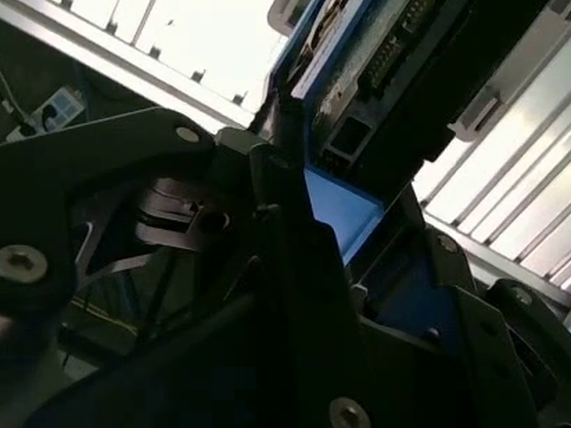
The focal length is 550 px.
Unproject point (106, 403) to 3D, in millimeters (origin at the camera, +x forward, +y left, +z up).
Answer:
(63, 20, -21)

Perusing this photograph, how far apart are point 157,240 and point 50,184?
29 millimetres

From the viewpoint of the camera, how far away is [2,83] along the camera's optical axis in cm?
136.8

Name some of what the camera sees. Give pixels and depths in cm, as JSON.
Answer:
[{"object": "disk", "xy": [412, 11], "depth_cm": 11.2}]

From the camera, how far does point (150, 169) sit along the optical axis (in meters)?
0.10

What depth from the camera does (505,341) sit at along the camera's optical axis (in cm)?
9.3

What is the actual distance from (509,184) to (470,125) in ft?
0.31

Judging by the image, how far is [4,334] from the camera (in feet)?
0.21

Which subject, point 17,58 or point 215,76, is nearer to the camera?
point 215,76

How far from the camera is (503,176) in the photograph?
500 mm

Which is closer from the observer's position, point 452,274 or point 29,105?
point 452,274

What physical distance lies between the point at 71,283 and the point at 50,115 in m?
1.46

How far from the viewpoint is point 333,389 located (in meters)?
0.07

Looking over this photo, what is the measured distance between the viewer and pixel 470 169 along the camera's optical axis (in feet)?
1.64

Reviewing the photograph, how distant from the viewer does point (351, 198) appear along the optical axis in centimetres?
12.2

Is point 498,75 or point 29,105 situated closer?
point 498,75

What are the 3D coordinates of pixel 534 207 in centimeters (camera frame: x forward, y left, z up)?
(51.4, -23.6, 0.7)

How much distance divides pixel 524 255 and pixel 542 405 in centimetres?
48.7
